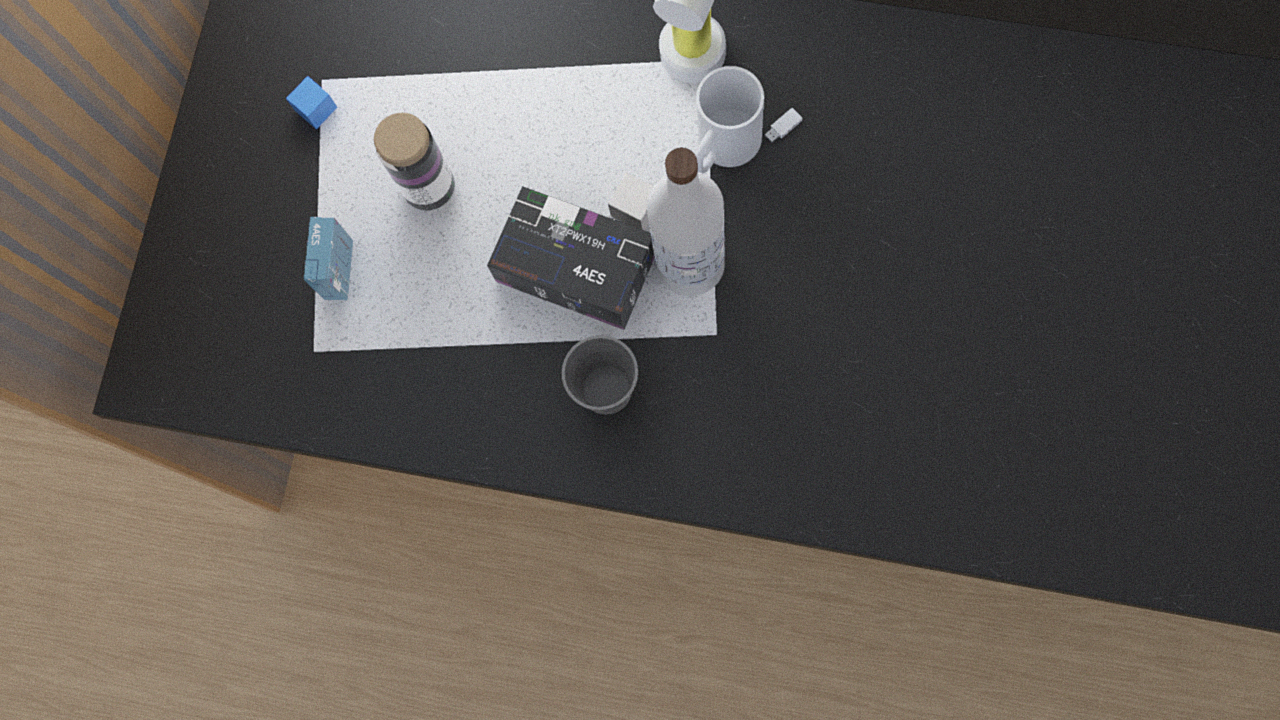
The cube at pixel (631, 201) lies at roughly 154 cm from the camera.
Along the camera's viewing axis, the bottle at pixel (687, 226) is 135 cm out.
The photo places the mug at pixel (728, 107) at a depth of 159 cm.
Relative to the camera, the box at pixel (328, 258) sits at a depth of 150 cm.
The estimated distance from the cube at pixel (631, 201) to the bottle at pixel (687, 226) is 20 cm.
